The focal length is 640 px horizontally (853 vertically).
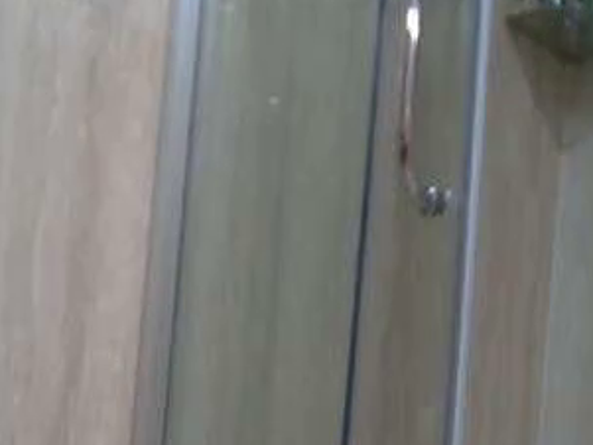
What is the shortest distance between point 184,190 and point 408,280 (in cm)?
39.9

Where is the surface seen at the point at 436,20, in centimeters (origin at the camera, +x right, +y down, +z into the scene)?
(10.9, -11.6, 51.2)

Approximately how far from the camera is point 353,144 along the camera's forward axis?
558 mm

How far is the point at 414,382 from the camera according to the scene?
0.494 meters

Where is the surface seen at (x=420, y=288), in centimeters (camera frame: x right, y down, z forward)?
(9.8, 3.9, 50.4)

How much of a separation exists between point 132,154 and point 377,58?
0.394m

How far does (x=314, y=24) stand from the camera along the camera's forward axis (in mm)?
638

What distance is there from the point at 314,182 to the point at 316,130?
37 millimetres

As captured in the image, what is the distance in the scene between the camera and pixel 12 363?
0.737m

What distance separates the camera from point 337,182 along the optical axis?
0.573 metres

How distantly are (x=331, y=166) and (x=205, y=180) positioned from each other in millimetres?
272

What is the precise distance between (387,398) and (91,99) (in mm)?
487

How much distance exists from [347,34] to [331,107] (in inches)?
1.93

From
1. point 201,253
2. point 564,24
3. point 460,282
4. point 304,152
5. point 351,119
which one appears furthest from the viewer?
point 564,24

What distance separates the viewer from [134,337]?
81.8 centimetres

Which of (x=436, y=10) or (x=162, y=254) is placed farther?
(x=162, y=254)

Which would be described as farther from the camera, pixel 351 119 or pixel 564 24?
pixel 564 24

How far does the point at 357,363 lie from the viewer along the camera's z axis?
0.521m

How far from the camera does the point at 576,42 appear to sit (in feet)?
4.251

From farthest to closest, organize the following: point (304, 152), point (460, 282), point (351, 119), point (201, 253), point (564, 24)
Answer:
point (564, 24), point (201, 253), point (304, 152), point (351, 119), point (460, 282)

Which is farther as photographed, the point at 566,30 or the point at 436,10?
the point at 566,30

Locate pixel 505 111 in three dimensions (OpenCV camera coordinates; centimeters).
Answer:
(39.9, -15.8, 124.8)

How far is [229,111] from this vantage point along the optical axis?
0.799m
